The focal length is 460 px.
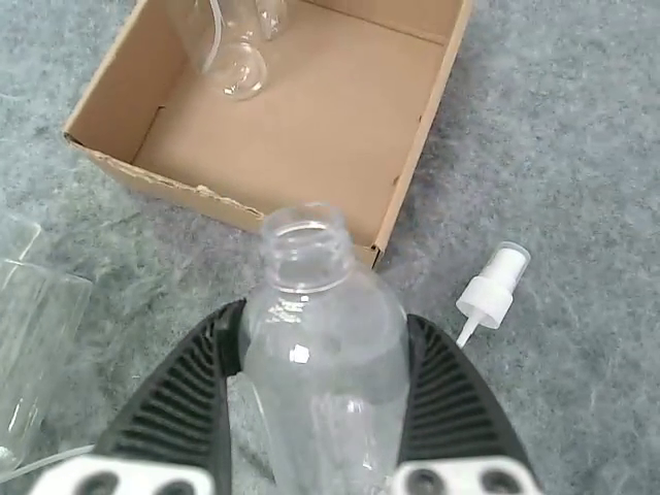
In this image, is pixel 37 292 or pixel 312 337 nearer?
pixel 312 337

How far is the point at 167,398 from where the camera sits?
0.311 feet

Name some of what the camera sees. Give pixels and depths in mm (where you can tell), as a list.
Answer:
- cardboard box (310, 135): 284 mm
- clear bottle (325, 372)

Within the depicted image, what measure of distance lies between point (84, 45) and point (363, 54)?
0.182 m

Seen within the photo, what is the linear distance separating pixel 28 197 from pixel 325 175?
0.172 m

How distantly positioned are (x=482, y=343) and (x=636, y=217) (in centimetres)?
12.2

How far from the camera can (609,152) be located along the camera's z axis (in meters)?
0.287

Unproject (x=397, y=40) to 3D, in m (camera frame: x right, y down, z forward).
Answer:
(0.037, -0.134, 0.301)

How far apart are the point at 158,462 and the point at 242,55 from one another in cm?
27.2

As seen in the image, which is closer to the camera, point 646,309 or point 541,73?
point 646,309

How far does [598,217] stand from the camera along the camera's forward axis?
0.273 meters

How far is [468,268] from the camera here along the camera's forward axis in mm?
262

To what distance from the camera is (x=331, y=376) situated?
0.388 ft

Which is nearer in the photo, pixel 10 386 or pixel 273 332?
pixel 273 332

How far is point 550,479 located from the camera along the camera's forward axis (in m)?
0.229

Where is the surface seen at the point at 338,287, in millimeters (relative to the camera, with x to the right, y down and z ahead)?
(0, 10, 120)

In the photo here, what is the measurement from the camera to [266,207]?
0.272m

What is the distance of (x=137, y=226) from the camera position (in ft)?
0.885
